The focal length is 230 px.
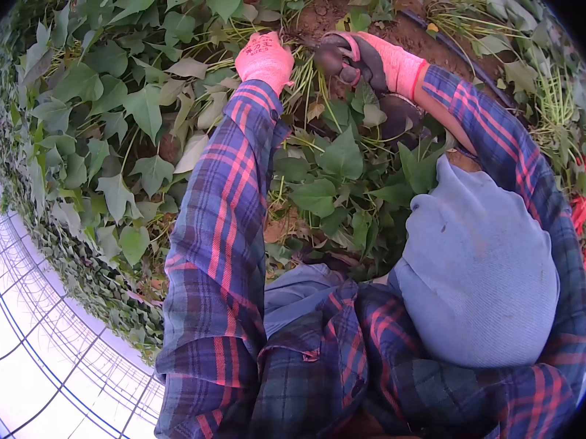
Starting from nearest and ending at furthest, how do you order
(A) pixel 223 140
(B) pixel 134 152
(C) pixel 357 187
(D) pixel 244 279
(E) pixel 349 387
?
(E) pixel 349 387, (D) pixel 244 279, (A) pixel 223 140, (C) pixel 357 187, (B) pixel 134 152

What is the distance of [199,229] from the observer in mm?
186

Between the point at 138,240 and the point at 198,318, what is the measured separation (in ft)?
1.116

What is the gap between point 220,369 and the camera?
14.1cm

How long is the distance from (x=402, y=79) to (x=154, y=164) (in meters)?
0.450

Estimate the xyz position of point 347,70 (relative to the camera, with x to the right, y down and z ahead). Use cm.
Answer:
(7.8, -20.4, 25.6)

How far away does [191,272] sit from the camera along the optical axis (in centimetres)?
17.1

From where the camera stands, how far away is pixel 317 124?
0.451 metres

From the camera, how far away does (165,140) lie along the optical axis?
0.585 meters

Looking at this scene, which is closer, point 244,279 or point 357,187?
point 244,279

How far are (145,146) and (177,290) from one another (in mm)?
548

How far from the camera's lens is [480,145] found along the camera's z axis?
188 millimetres

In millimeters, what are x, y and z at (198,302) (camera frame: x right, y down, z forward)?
(-75, 66, 159)

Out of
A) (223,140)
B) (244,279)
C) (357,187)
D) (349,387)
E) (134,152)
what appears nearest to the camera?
(349,387)

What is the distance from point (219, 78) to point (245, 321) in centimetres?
38.3

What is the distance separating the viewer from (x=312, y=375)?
0.512ft

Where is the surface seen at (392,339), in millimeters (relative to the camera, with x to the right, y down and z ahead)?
(74, 86, 137)

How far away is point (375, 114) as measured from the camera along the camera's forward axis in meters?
0.302

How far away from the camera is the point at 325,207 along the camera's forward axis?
29.9 centimetres

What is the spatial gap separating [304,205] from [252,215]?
94 millimetres

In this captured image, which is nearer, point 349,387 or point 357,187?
point 349,387

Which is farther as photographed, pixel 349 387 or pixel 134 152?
pixel 134 152

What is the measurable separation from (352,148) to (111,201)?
46.2cm
